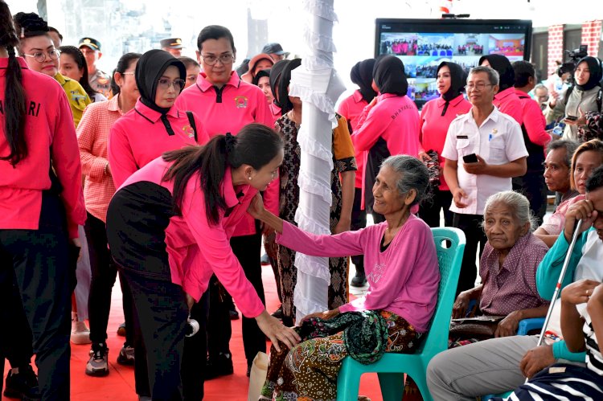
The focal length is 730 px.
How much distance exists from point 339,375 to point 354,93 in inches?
136

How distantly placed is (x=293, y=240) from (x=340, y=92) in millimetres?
634

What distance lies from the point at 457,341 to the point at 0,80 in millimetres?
1876

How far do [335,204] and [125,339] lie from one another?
154 cm

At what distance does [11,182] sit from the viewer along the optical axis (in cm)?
252

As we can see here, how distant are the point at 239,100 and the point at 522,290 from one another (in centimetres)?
151

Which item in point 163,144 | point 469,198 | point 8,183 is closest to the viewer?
point 8,183

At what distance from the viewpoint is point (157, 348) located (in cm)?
247

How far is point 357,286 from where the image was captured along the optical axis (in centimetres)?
530

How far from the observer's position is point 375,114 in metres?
4.69

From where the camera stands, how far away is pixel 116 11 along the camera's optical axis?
27.4 ft

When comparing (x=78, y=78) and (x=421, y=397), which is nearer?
(x=421, y=397)

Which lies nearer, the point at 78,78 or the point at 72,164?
the point at 72,164

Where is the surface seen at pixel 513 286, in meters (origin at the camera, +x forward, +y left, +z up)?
(2.75, -0.80, -0.33)

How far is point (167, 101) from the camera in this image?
9.66 ft

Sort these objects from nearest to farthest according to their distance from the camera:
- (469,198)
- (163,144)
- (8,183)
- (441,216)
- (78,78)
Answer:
(8,183) → (163,144) → (469,198) → (78,78) → (441,216)

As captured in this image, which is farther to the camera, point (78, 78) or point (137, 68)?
point (78, 78)

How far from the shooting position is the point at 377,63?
5109mm

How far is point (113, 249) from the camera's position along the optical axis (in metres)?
2.48

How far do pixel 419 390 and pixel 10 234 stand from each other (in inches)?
61.3

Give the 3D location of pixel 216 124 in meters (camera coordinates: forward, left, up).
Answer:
(3.32, 0.39, 0.35)

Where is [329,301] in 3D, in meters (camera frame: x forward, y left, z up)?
(3.59, -0.14, -0.50)

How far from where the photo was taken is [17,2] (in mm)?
6836
